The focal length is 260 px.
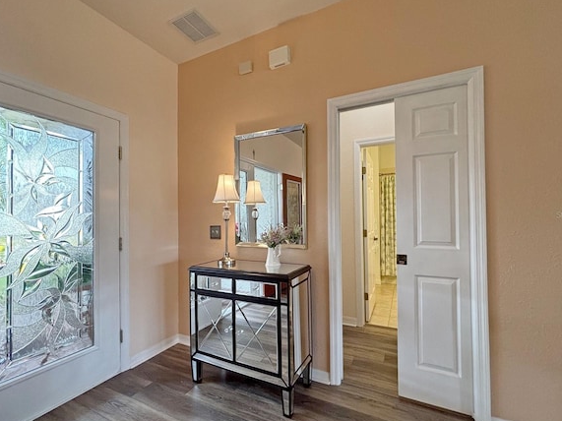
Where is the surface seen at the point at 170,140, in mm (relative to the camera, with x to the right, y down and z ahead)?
(-1159, -736, 2761)

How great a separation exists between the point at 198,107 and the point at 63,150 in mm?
1253

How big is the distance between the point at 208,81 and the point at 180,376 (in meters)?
2.72

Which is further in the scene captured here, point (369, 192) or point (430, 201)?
point (369, 192)

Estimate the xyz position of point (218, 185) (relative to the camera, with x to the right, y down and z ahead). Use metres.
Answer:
(-0.54, -0.21, 2.26)

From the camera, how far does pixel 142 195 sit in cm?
244

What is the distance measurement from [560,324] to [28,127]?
11.1ft

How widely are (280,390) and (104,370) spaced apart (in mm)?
1417

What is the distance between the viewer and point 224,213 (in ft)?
7.75

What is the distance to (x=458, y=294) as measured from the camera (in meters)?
1.71

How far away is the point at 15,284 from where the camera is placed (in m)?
1.62

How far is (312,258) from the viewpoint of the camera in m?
2.12

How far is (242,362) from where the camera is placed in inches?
74.2

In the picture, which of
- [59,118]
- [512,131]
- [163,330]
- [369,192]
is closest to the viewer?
[512,131]

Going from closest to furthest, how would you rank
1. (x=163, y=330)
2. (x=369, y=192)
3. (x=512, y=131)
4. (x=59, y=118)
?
(x=512, y=131), (x=59, y=118), (x=163, y=330), (x=369, y=192)

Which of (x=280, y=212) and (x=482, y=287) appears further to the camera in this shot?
(x=280, y=212)

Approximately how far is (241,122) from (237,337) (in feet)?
6.02

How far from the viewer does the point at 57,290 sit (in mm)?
1823

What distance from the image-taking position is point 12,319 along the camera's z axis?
1.61m

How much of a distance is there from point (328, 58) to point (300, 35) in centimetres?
34

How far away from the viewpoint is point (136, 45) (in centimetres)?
242

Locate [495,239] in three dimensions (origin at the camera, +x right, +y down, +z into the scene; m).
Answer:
(1.28, 0.18, 1.59)
